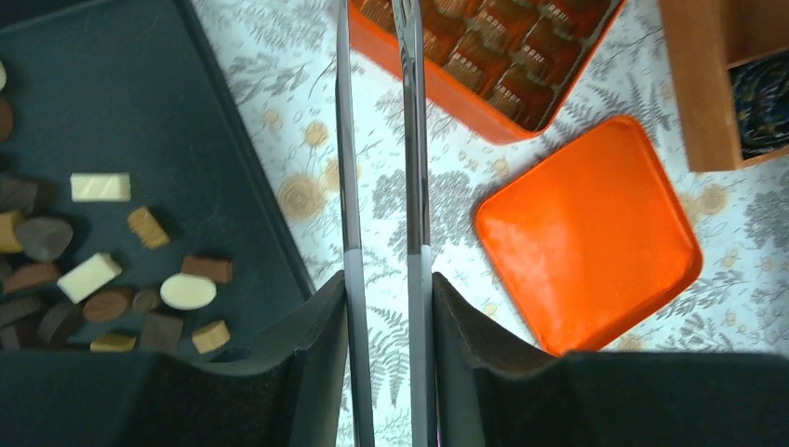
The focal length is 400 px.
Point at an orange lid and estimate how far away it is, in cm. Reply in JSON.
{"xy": [584, 230], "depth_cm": 37.6}
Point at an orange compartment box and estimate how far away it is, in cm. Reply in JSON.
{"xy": [488, 36], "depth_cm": 32.8}
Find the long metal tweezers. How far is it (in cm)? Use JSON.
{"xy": [354, 258], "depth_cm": 12.9}
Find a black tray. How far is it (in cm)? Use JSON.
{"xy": [116, 92], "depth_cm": 30.7}
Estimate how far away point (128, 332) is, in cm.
32.5
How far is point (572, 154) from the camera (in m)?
0.37
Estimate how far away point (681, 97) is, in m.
0.38
